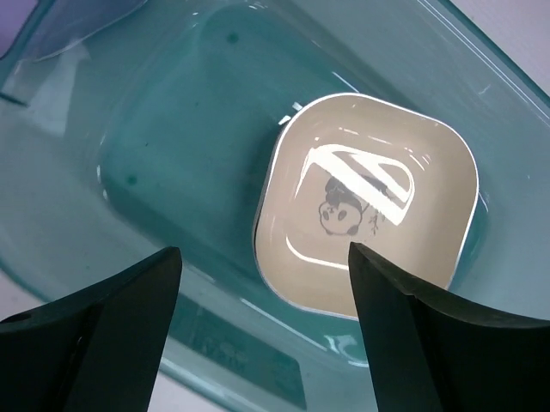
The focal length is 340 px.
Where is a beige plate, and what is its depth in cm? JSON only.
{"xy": [367, 171], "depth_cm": 24.0}
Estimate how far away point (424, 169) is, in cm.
23.6
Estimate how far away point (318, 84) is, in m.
0.256
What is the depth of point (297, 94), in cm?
25.5
